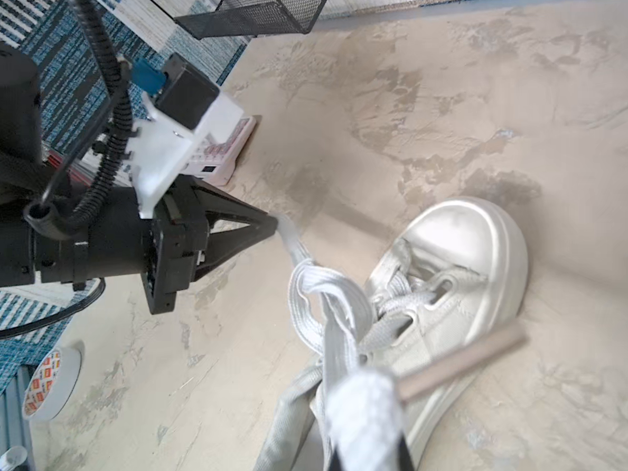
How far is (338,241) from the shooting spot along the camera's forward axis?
35.6 centimetres

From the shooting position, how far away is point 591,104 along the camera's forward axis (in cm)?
23.8

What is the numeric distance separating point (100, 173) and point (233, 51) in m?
0.652

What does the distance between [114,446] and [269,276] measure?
259 mm

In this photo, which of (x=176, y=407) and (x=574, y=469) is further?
(x=176, y=407)

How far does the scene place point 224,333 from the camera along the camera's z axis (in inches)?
16.25

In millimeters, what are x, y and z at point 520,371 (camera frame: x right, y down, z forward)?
(130, 80, 211)

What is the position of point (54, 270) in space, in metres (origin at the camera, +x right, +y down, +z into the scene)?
(-0.147, 0.018, 0.235)

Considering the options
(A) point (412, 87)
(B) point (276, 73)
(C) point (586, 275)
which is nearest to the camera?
(C) point (586, 275)

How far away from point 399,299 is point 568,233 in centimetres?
12.6

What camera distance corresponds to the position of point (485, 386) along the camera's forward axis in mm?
222

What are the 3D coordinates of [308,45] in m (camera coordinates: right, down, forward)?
(-0.006, -0.285, 0.564)

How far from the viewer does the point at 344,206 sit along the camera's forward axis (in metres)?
0.368

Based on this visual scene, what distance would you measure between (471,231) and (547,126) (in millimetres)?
124

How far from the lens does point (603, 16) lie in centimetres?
25.7

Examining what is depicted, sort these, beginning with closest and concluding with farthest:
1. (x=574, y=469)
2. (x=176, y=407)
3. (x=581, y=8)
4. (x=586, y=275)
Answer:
(x=574, y=469) → (x=586, y=275) → (x=581, y=8) → (x=176, y=407)

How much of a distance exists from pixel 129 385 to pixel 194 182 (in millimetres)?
324

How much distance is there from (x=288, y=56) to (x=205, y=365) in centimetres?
44.9

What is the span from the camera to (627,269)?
0.625 ft

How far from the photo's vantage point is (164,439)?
408mm

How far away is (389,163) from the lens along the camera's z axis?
35.2cm

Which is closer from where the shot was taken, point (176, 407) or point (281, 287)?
point (281, 287)

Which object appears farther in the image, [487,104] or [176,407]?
[176,407]
